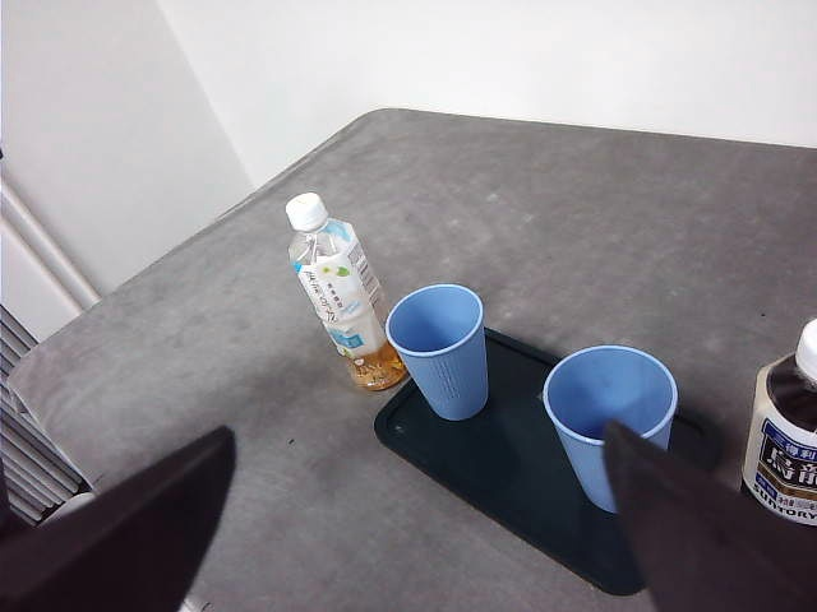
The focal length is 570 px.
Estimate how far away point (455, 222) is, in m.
0.759
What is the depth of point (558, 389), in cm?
40.1
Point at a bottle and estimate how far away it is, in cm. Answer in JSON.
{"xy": [341, 286], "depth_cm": 47.4}
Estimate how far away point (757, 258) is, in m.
0.576
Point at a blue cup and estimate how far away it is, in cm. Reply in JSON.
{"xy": [435, 330], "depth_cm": 52.0}
